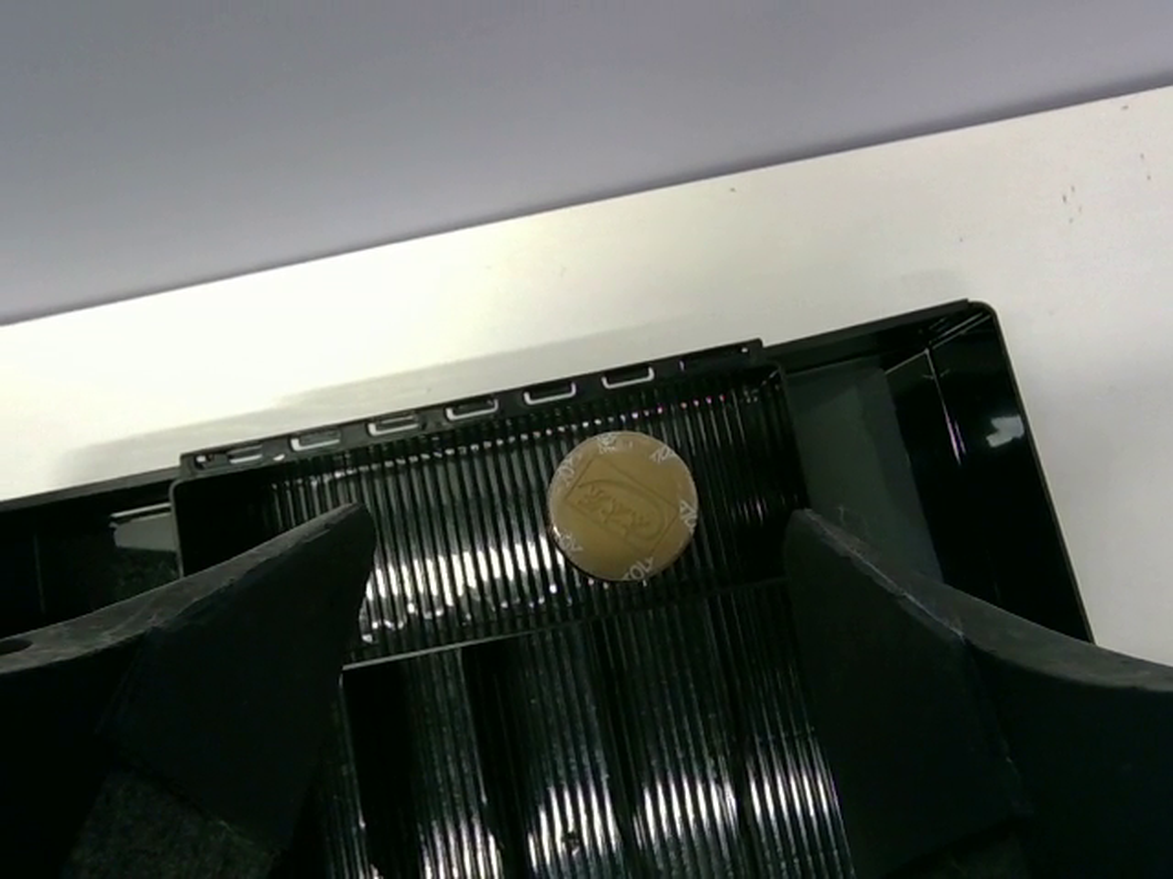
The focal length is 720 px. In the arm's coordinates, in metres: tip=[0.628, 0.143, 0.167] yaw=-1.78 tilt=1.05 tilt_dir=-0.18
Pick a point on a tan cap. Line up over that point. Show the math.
Tan cap: pixel (620, 499)
Going straight down, the gripper lands at: (575, 525)
Gap right in the picture ≈ 0.010 m
Gap up in the picture ≈ 0.004 m
Picture right, in the arm's axes = (cos(yaw), sin(yaw)) = (cos(-1.78), sin(-1.78)) = (-0.208, -0.978)
Picture up, in the arm's axes = (-sin(yaw), cos(yaw)) = (0.978, -0.208)
Move = gap right · picture right + gap up · picture up = 0.010 · (-0.208, -0.978) + 0.004 · (0.978, -0.208) = (0.002, -0.011) m
New position = tip + move = (0.628, 0.143) + (0.002, -0.011) = (0.630, 0.132) m
Distance to move = √(0.002² + (-0.011)²) = 0.011 m
Lined up already (within 0.02 m)? 0.011 < 0.02, so yes
